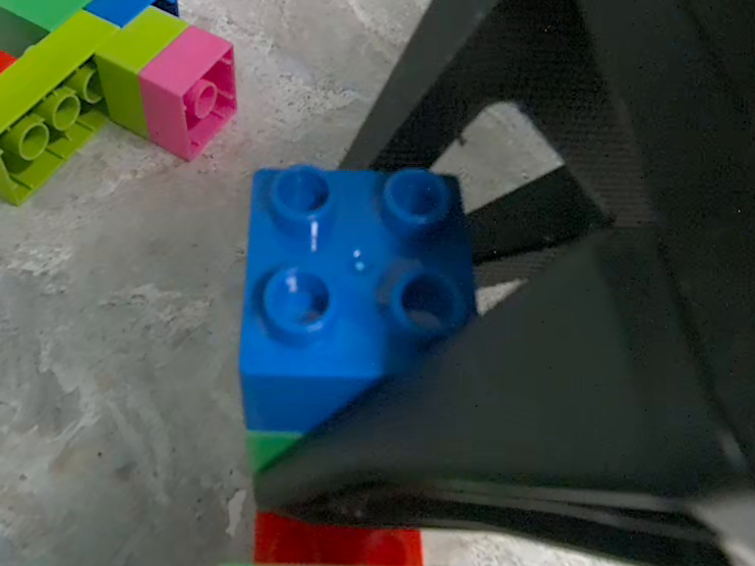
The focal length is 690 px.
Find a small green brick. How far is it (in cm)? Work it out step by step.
Position in the image: (155, 27)
Edge pixels: (113, 120), (153, 8)
Size in pixels = √((153 - 113)² + (120 - 8)²) = 119 px
Actual size ≈ 4.3 cm
Distance = focal length · actual size / size in pixels = 690 · 4.3 / 119 = 24.9 cm
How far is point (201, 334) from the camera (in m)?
0.22
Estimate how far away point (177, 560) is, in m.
0.18
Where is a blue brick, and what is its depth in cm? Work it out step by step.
Position in the image: (358, 243)
Edge pixels: (356, 396), (360, 171)
Size in pixels = √((360 - 356)² + (396 - 171)²) = 225 px
Actual size ≈ 3.0 cm
Distance = focal length · actual size / size in pixels = 690 · 3.0 / 225 = 9.2 cm
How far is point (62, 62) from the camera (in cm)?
24.4
